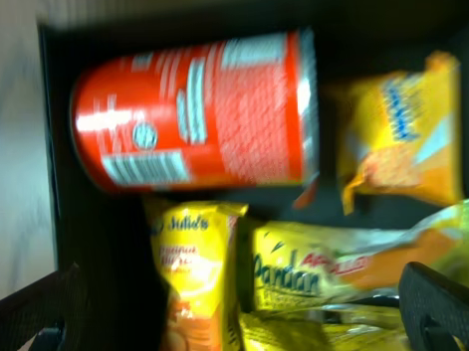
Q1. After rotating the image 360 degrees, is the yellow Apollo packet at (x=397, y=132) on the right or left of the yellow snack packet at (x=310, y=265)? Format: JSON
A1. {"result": "right"}

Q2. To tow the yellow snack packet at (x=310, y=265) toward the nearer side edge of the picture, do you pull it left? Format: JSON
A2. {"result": "no"}

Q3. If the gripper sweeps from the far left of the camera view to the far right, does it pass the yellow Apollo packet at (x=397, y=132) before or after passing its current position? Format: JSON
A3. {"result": "after"}

